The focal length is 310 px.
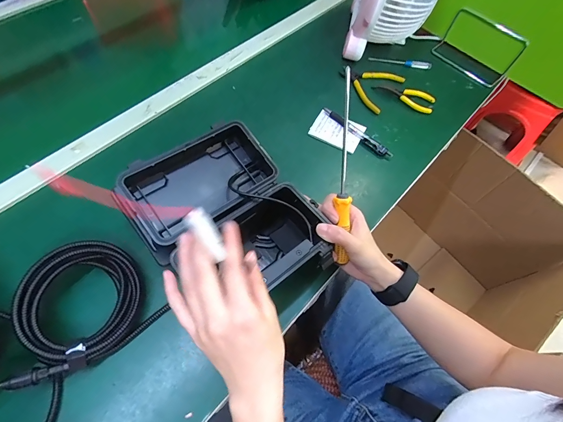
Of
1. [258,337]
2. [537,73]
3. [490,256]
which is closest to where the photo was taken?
[258,337]

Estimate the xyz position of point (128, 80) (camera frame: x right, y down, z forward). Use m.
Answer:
(-0.551, -0.470, 1.110)

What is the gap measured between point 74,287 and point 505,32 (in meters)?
0.831

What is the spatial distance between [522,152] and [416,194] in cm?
45.7

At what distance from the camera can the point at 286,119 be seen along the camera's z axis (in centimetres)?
55.5

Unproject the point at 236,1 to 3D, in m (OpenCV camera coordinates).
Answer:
(-0.116, -0.536, 0.788)

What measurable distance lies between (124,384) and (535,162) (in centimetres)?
164.9

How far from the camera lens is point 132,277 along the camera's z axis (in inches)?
15.16

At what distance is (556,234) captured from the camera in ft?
2.699

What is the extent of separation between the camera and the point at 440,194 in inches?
41.78

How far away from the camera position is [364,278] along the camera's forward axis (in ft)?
1.344

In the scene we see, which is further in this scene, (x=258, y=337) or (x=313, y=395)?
(x=313, y=395)

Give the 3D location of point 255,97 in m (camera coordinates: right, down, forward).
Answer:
(-0.048, -0.209, 0.568)

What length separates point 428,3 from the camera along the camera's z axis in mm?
527

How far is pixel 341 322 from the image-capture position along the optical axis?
562 millimetres

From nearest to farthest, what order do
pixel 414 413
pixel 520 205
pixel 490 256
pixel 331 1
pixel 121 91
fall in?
1. pixel 414 413
2. pixel 331 1
3. pixel 520 205
4. pixel 490 256
5. pixel 121 91

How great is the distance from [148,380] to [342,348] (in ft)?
1.076

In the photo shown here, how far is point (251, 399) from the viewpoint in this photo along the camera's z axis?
0.882 ft

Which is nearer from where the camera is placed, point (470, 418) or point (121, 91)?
point (470, 418)

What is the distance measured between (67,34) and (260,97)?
736mm

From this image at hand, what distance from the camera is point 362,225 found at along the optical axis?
402 mm

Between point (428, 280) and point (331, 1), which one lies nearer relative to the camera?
point (331, 1)

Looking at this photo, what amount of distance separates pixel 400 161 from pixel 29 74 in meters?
1.110
